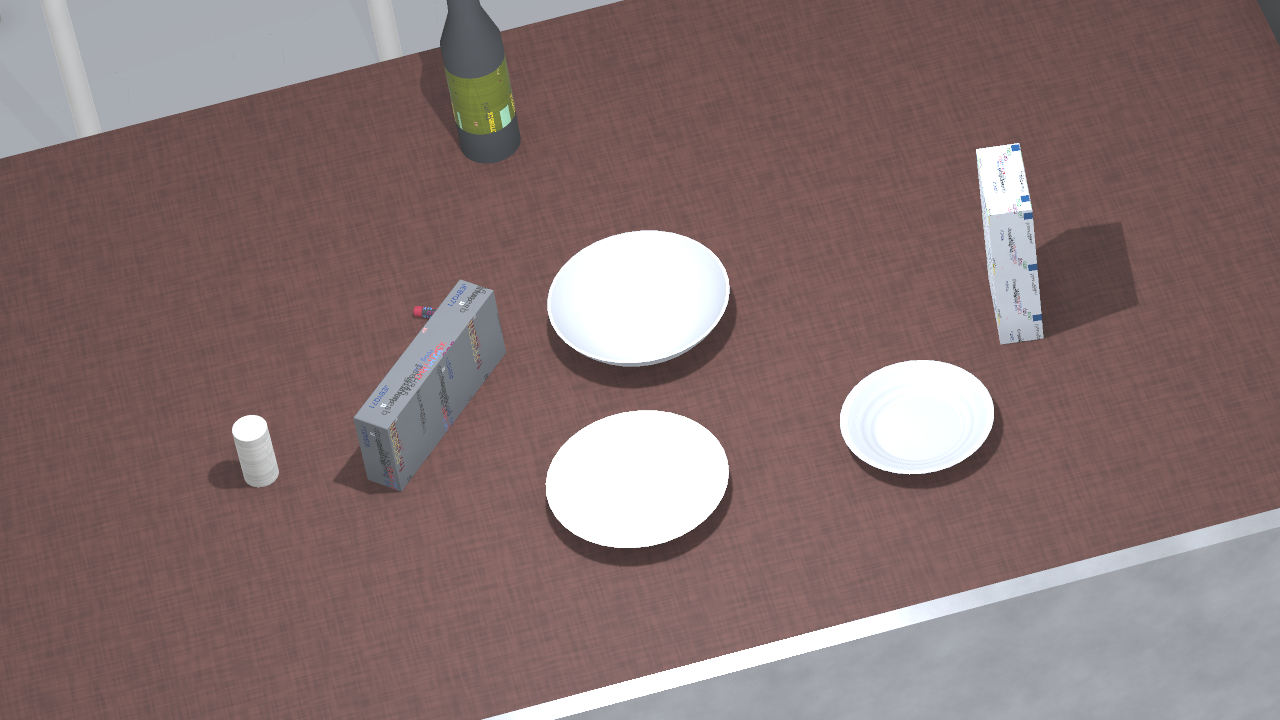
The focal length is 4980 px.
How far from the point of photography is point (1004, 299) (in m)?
4.592

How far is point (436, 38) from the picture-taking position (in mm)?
6037

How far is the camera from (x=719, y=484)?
4531 millimetres

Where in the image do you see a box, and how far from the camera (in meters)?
(430, 385), 4.586 meters

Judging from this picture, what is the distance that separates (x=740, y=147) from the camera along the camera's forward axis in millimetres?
4857

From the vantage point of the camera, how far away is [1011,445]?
14.919 ft

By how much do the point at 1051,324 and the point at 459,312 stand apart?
552 millimetres

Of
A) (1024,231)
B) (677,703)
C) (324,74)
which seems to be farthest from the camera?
(324,74)

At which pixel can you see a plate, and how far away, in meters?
[637, 479], 4.568 meters

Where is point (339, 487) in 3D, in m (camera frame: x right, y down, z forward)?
(-0.278, 0.118, 4.611)

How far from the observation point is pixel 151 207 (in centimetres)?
489.8

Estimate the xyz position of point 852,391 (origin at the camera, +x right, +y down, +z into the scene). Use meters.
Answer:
(0.196, 0.029, 4.590)

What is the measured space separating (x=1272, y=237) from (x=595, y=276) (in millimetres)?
640

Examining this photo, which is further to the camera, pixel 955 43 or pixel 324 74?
pixel 324 74

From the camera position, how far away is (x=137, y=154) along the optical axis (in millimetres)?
4953

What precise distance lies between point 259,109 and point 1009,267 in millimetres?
846

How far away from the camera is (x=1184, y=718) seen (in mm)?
4354

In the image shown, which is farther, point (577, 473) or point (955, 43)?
point (955, 43)

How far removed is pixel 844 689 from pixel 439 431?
23.12 inches
